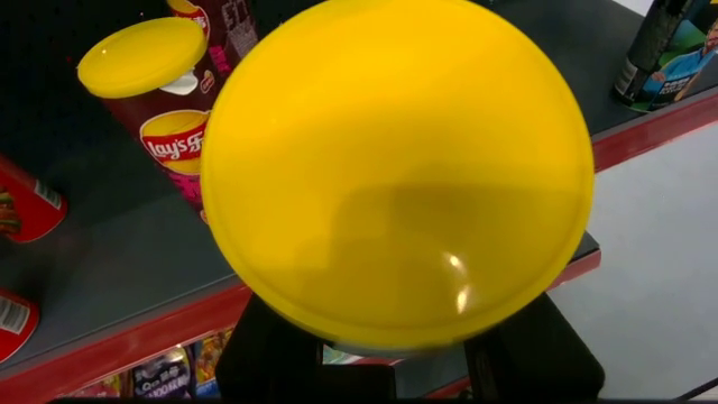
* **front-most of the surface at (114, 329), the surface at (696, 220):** The surface at (114, 329)
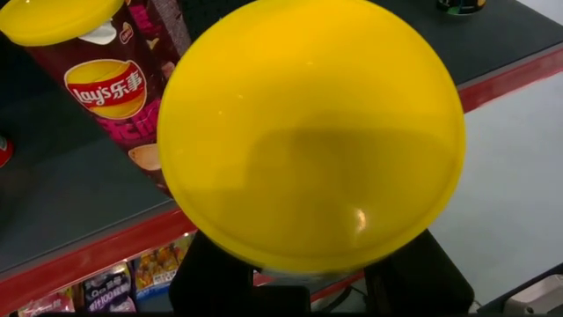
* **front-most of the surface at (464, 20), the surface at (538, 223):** The surface at (464, 20)
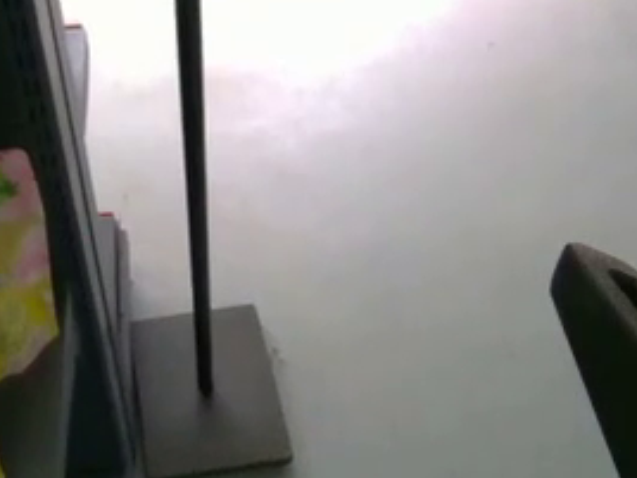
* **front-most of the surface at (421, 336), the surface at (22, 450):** The surface at (22, 450)
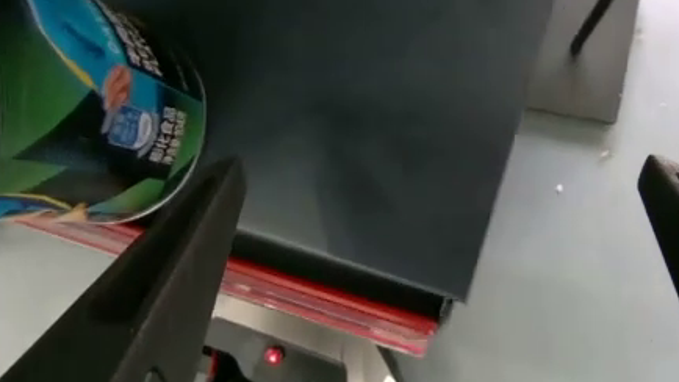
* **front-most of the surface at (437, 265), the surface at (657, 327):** The surface at (437, 265)
